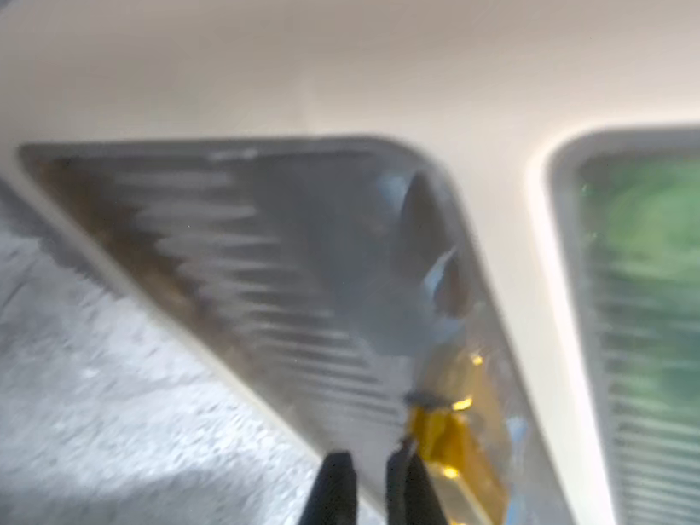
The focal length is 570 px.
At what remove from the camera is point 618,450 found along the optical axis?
0.289 feet

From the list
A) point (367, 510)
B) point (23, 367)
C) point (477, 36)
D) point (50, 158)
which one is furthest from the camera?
point (367, 510)

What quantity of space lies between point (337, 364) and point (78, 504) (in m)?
0.057

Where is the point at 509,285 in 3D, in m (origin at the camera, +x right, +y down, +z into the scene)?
(0.018, 0.002, 0.065)

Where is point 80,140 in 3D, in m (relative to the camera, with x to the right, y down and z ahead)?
(-0.033, -0.015, 0.071)

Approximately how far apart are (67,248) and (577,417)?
0.297 ft

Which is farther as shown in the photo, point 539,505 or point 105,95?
point 539,505

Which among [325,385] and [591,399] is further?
[325,385]

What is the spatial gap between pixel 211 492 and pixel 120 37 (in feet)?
0.373

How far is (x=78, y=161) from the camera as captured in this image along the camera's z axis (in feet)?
0.248

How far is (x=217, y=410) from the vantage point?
0.148 metres

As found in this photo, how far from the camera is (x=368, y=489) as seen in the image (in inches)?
6.05

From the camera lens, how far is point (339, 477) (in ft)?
0.311

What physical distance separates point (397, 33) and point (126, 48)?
0.033 meters

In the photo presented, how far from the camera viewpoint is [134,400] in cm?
12.6

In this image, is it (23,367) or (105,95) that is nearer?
(105,95)

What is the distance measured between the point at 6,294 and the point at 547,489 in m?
0.098

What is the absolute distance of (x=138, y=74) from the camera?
6.3cm

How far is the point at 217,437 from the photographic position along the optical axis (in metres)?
0.150

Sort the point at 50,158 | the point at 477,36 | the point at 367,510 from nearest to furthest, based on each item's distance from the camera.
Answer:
the point at 477,36, the point at 50,158, the point at 367,510

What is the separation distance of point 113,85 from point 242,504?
123mm

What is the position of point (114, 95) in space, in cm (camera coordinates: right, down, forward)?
(-2.7, -1.8, 6.5)

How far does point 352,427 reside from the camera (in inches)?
4.78
